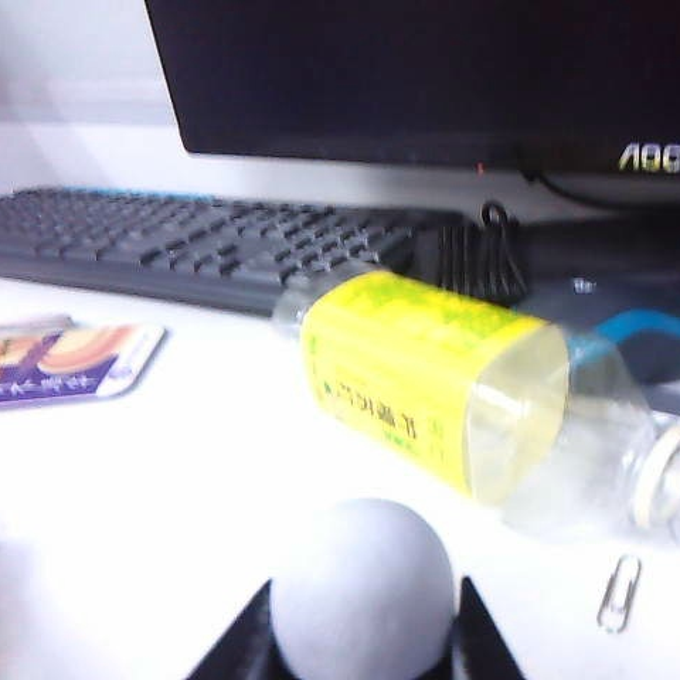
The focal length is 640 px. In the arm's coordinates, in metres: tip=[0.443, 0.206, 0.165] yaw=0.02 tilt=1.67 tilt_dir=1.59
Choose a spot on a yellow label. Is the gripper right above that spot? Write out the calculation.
Yellow label: pixel (400, 347)
Where the gripper would land: (374, 588)
Offset right in the image ≈ -0.008 m, ignoring height (the point only appears right of the landing spot because of the viewpoint)
Offset up in the image ≈ 0.124 m
Image right, in the arm's axes = (cos(yaw), sin(yaw)) = (cos(0.02), sin(0.02)) = (1.000, 0.020)
Image up, in the arm's axes = (-sin(yaw), cos(yaw)) = (-0.020, 1.000)
Move = offset right · image right + offset up · image up = -0.008 · (1.000, 0.020) + 0.124 · (-0.020, 1.000) = (-0.010, 0.124) m
Goal = tip + move = (0.443, 0.206) + (-0.010, 0.124) = (0.433, 0.330) m
Distance to move = √((-0.010)² + 0.124²) = 0.124 m
Lined up (within 0.02 m)? 0.124 ≥ 0.02, so no
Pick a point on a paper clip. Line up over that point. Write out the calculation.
Paper clip: pixel (614, 612)
Where the gripper would land: (374, 588)
Offset right in the image ≈ 0.051 m
Offset up in the image ≈ 0.063 m, ignoring height (the point only appears below the landing spot because of the viewpoint)
Image right, in the arm's axes = (cos(yaw), sin(yaw)) = (cos(0.02), sin(0.02)) = (1.000, 0.020)
Image up, in the arm's axes = (-sin(yaw), cos(yaw)) = (-0.020, 1.000)
Move = offset right · image right + offset up · image up = 0.051 · (1.000, 0.020) + 0.063 · (-0.020, 1.000) = (0.050, 0.064) m
Goal = tip + move = (0.443, 0.206) + (0.050, 0.064) = (0.493, 0.270) m
Distance to move = √(0.050² + 0.064²) = 0.081 m
Lined up before moving (within 0.02 m)? 0.081 ≥ 0.02, so no
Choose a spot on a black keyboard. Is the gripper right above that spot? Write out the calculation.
Black keyboard: pixel (186, 248)
Where the gripper would land: (374, 588)
Offset right in the image ≈ -0.156 m
Offset up in the image ≈ 0.311 m
Image right, in the arm's axes = (cos(yaw), sin(yaw)) = (cos(0.02), sin(0.02)) = (1.000, 0.020)
Image up, in the arm's axes = (-sin(yaw), cos(yaw)) = (-0.020, 1.000)
Move = offset right · image right + offset up · image up = -0.156 · (1.000, 0.020) + 0.311 · (-0.020, 1.000) = (-0.162, 0.308) m
Goal = tip + move = (0.443, 0.206) + (-0.162, 0.308) = (0.281, 0.514) m
Distance to move = √((-0.162)² + 0.308²) = 0.348 m
Lined up (within 0.02 m)? 0.348 ≥ 0.02, so no
